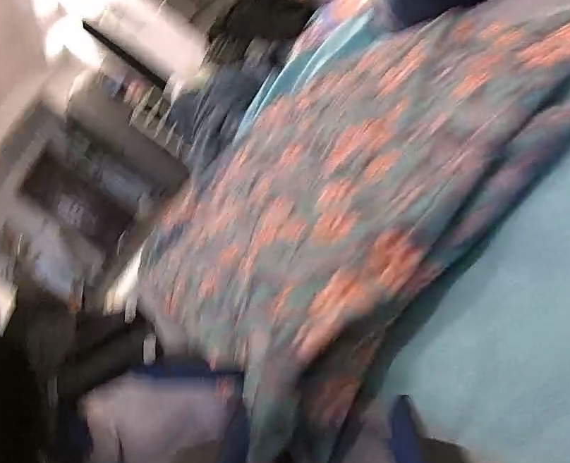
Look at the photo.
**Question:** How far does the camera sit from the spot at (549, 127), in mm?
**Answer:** Around 148 millimetres.

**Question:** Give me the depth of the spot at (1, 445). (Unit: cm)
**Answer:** Around 16 centimetres.

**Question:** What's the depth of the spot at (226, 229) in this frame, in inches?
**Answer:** Around 14 inches.

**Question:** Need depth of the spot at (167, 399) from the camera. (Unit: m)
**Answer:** Around 0.27 metres.

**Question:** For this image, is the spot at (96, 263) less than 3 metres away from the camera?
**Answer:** No.

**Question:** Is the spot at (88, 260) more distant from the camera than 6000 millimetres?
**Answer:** No.

